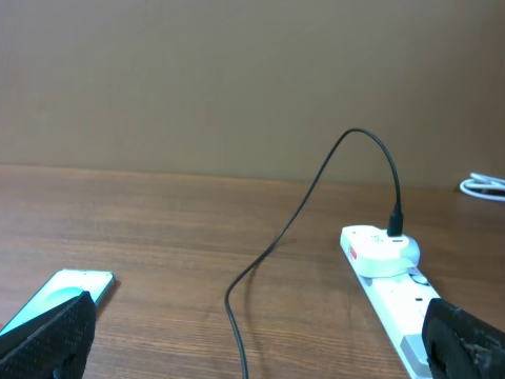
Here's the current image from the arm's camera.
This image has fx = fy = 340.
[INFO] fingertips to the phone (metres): 0.342
